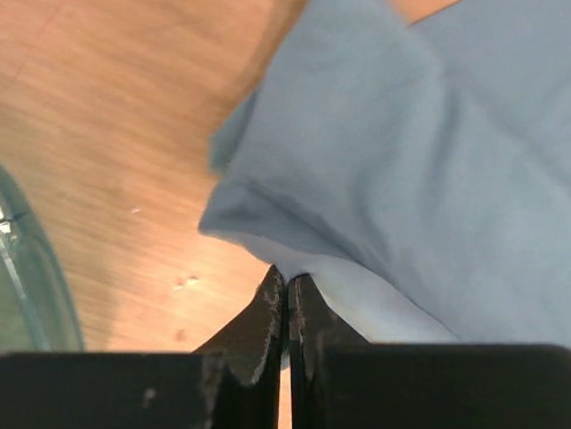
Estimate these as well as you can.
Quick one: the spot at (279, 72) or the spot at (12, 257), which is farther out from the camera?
spot at (279, 72)
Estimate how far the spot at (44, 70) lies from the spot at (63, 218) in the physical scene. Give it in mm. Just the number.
93
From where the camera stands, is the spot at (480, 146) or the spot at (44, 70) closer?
spot at (44, 70)
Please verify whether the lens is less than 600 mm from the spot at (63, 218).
yep
